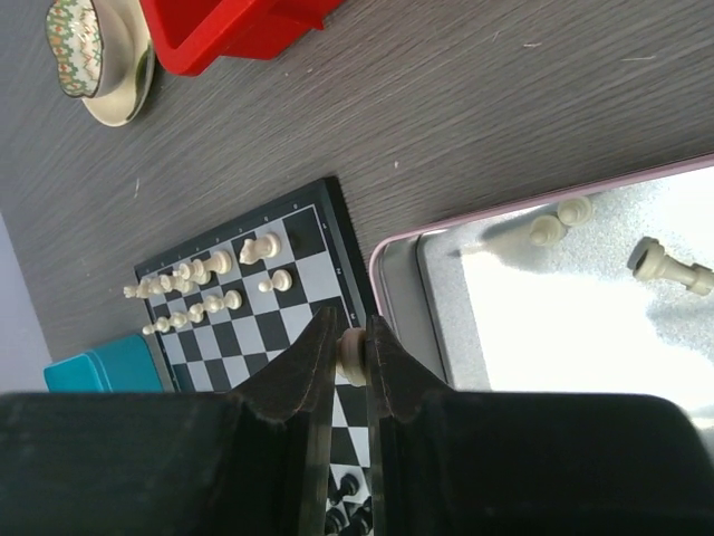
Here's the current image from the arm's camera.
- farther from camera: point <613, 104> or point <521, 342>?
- Point <521, 342>
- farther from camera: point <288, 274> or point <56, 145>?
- Point <56, 145>
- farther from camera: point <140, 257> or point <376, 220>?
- Point <140, 257>
